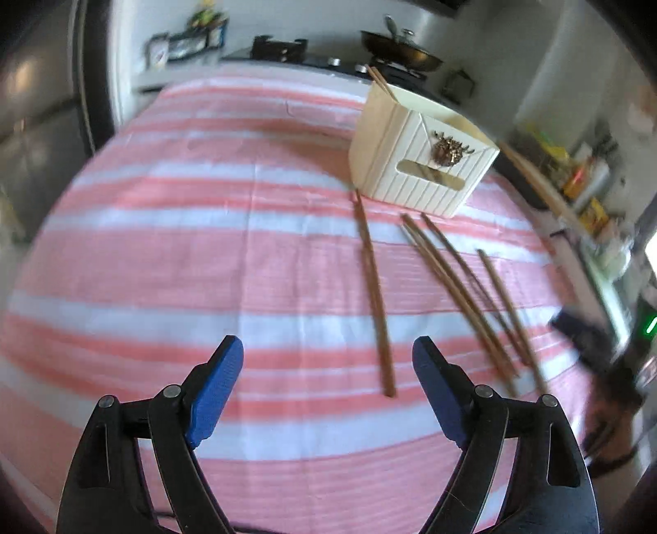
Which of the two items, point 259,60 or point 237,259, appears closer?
point 237,259

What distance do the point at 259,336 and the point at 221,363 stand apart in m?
0.09

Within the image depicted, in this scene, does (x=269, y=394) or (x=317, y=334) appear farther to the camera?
(x=317, y=334)

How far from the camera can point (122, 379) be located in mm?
124

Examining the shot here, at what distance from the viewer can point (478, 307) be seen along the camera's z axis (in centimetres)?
24.1

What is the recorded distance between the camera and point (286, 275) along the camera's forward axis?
21.0 cm

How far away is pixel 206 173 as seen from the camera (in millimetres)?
258

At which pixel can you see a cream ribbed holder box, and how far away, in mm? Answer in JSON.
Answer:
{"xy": [423, 164], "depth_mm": 255}

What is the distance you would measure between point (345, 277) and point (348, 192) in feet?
0.41

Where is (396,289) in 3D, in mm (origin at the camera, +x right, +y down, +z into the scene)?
(66, 16, 230)

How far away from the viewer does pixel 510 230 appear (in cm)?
37.0

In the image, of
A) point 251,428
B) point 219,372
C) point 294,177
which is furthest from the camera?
point 294,177

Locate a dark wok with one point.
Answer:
(400, 49)

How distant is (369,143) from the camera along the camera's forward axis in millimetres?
267

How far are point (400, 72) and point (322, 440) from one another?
3.285 feet

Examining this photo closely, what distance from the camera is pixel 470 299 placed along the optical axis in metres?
0.24

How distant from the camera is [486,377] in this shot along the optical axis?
0.639 feet

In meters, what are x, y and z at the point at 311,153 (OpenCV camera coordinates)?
(-0.021, -0.167, 0.330)
